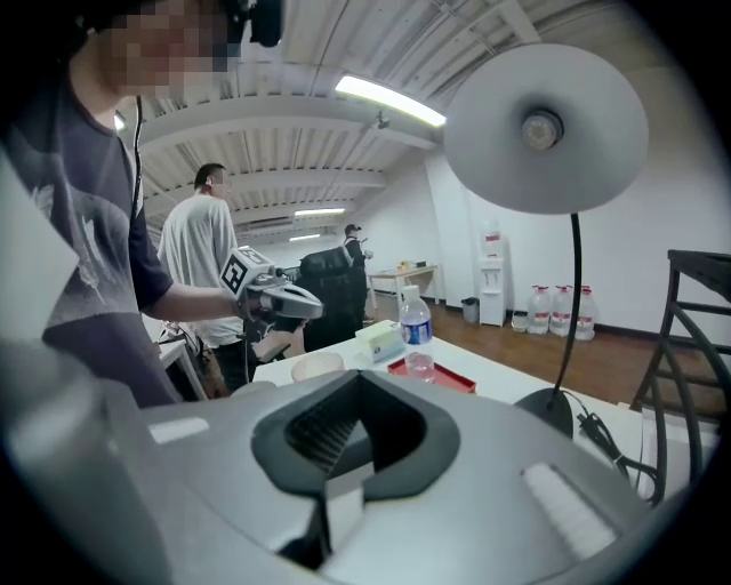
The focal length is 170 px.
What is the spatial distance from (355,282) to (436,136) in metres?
2.808

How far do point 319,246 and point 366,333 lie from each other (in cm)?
499.9

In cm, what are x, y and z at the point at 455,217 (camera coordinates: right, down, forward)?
(138.1, -104.6, 230.4)

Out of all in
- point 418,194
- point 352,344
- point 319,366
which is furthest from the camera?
point 418,194

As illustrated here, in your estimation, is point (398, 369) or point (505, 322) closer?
point (398, 369)

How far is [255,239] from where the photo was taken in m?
4.621

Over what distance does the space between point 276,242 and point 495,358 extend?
18.496 feet

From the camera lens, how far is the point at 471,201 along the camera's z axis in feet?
6.820

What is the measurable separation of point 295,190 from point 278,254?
201.0cm

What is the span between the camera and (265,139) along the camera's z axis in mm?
1896

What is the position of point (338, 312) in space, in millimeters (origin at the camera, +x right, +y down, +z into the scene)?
(-161, 165, 1113)

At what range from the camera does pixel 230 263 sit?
0.249 m

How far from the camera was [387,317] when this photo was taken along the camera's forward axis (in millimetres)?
3024

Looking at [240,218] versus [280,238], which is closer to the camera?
[240,218]

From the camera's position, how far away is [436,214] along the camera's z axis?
2.546 metres

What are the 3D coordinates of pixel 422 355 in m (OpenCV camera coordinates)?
(0.122, 0.143, 0.333)

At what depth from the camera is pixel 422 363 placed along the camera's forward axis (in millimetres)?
336

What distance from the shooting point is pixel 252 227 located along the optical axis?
172.38 inches

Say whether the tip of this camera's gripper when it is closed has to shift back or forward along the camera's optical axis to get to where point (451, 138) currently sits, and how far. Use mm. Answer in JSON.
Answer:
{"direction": "back", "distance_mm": 25}

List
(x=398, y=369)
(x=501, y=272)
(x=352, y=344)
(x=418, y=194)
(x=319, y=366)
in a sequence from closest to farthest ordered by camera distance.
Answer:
(x=319, y=366), (x=398, y=369), (x=352, y=344), (x=501, y=272), (x=418, y=194)

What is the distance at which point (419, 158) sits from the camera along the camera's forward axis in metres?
2.721

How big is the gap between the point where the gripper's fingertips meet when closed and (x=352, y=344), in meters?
0.548

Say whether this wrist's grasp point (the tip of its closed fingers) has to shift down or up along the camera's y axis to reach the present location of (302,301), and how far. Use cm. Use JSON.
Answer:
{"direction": "up", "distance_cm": 3.2}

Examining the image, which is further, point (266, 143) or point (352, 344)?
point (266, 143)

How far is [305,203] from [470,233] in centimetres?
435.5

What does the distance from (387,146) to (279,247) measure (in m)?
4.001

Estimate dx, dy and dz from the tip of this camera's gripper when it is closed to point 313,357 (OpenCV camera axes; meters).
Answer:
(-0.074, 0.061, 0.157)
